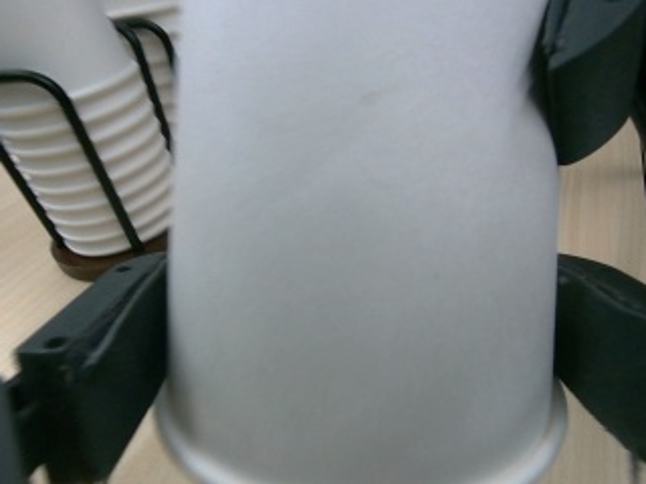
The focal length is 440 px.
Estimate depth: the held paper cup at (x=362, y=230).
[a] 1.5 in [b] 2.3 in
[b]
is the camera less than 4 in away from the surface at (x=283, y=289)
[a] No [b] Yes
[b]
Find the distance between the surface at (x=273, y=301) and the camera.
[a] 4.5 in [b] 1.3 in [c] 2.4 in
[c]
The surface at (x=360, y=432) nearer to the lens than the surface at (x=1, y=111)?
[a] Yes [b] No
[a]
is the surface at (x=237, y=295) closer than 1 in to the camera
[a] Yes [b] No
[b]
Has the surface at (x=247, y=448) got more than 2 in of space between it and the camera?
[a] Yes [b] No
[a]
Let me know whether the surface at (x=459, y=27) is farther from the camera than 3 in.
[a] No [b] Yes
[a]
